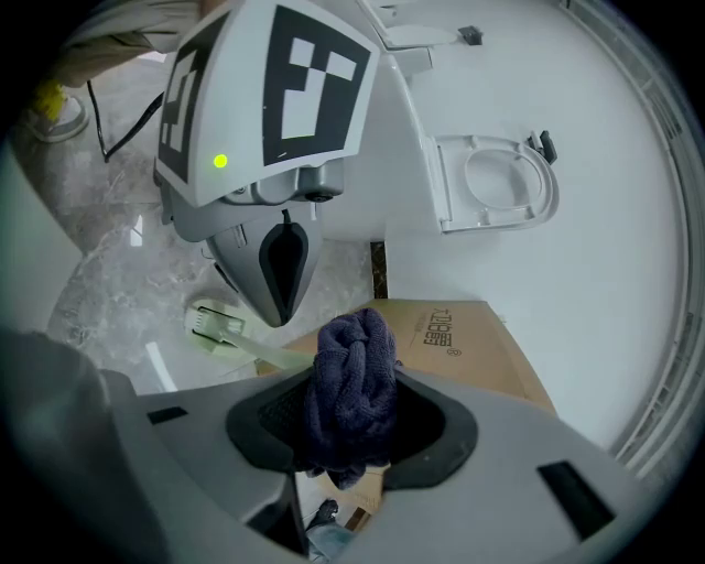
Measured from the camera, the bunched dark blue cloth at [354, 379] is 3 inches away.
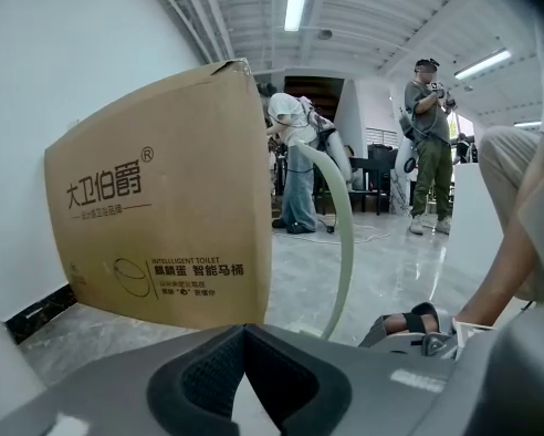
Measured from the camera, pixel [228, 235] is 13 inches away.
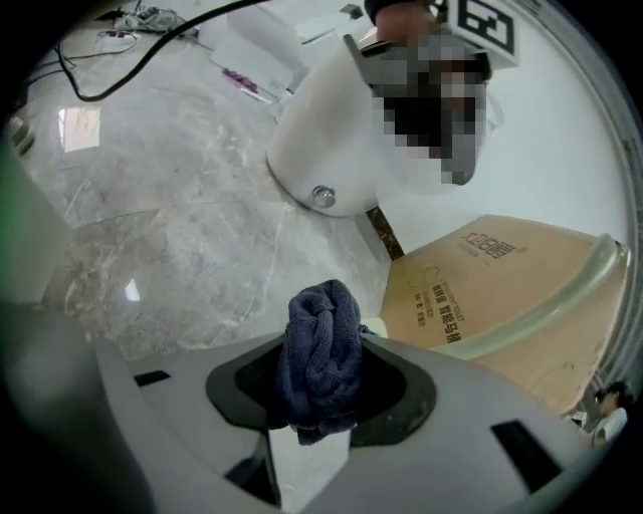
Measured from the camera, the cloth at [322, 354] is 3 inches away.
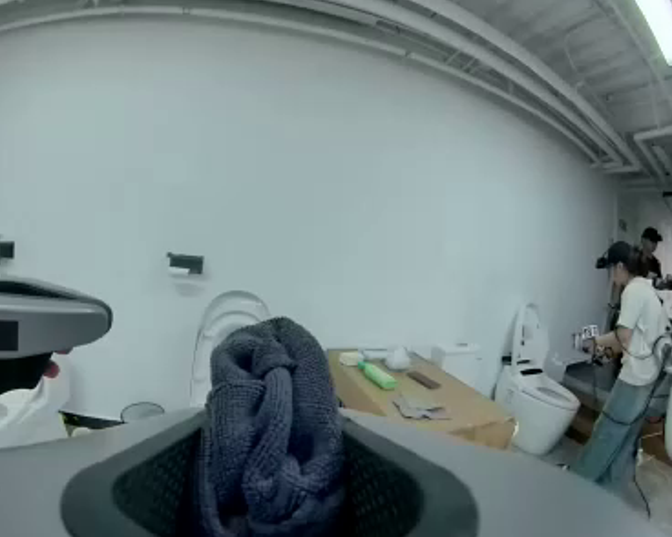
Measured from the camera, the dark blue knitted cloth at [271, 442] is 3 inches away.
